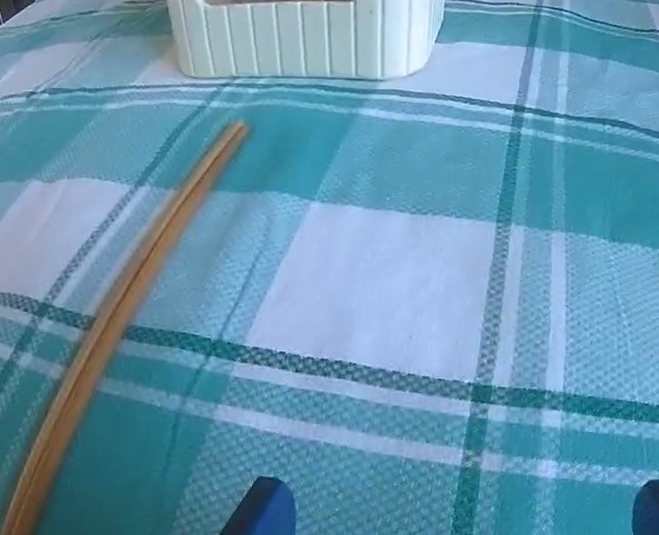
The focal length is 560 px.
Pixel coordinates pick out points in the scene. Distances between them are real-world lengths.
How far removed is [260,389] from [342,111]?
165mm

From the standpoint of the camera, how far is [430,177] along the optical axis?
0.785ft

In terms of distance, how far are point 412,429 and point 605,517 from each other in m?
0.06

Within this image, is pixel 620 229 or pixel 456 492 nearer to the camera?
pixel 456 492

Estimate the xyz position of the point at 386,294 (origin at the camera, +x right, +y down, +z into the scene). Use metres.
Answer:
(0.020, 0.009, 0.194)

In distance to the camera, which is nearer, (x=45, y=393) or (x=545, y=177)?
(x=45, y=393)

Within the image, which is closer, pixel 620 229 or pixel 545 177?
pixel 620 229

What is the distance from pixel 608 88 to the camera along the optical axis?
0.29 meters

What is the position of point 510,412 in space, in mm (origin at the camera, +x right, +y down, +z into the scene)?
(54, 43, 156)

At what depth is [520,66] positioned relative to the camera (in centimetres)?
30.9

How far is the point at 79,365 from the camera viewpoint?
0.601ft

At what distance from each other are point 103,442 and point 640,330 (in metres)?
0.19

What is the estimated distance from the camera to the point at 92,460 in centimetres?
16.0

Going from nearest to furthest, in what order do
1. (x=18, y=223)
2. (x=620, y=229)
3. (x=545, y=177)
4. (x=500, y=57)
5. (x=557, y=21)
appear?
1. (x=620, y=229)
2. (x=545, y=177)
3. (x=18, y=223)
4. (x=500, y=57)
5. (x=557, y=21)

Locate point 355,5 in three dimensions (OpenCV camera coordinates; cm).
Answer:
(0.7, -14.1, 27.6)

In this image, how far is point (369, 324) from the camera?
0.19 metres

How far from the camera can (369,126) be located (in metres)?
0.27

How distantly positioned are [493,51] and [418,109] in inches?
3.58

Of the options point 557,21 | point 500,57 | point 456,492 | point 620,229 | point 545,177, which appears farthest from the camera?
point 557,21

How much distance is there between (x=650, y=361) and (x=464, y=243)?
0.270 feet

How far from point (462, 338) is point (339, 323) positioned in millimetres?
41

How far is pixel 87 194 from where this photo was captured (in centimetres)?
25.9

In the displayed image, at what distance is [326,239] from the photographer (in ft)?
0.71
